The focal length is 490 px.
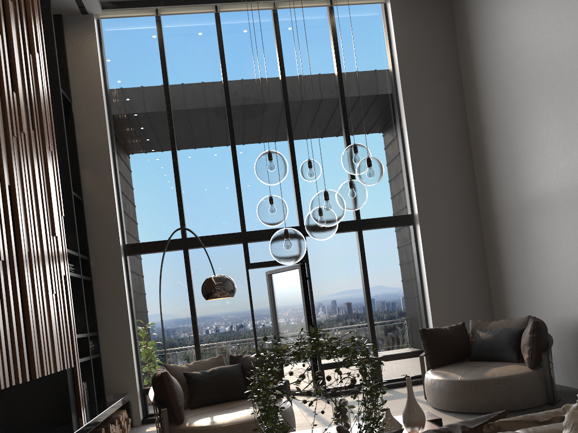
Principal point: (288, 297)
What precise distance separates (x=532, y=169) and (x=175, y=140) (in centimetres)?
483

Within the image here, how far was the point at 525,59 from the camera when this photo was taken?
233 inches

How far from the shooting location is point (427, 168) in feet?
24.0

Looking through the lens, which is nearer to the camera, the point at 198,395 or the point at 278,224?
the point at 278,224

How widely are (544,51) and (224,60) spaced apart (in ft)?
13.9

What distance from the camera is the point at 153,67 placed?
284 inches

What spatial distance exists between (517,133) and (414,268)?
2294 mm

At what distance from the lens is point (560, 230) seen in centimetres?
566

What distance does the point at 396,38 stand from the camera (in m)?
7.35

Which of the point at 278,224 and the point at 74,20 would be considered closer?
the point at 278,224

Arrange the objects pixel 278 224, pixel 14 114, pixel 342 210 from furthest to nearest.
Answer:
pixel 14 114, pixel 278 224, pixel 342 210

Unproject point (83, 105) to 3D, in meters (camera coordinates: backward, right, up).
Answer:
(-6.83, -2.84, 2.64)

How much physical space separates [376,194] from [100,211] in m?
4.01

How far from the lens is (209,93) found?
7.29 metres

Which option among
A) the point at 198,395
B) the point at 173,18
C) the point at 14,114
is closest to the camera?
the point at 14,114

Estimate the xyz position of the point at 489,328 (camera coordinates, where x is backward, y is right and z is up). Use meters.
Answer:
(-6.14, 2.49, -0.40)

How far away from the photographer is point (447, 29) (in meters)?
7.45

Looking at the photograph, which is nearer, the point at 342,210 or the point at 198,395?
the point at 342,210

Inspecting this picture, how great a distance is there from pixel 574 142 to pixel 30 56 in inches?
224

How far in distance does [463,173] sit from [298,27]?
333cm

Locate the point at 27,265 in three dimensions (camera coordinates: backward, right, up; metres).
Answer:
(-4.23, -2.24, 0.27)

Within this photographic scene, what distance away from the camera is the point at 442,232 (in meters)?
7.31

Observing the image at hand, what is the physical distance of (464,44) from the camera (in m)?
7.25
